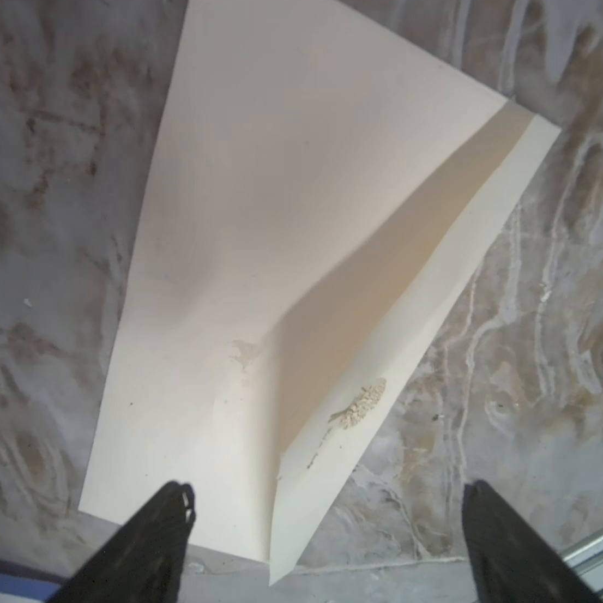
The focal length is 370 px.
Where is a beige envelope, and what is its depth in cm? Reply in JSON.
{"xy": [345, 167], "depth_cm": 11.5}
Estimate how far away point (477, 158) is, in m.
0.113
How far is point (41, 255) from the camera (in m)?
0.125
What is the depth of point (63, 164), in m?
0.114
